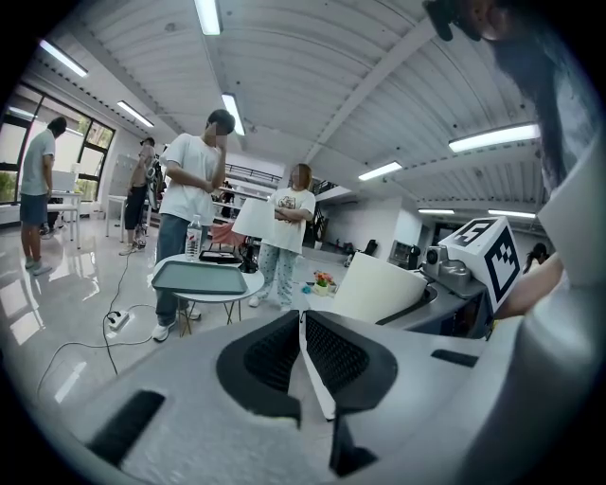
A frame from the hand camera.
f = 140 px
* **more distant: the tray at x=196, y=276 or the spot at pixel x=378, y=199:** spot at pixel x=378, y=199
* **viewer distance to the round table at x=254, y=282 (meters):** 0.59
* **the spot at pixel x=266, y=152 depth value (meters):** 3.64
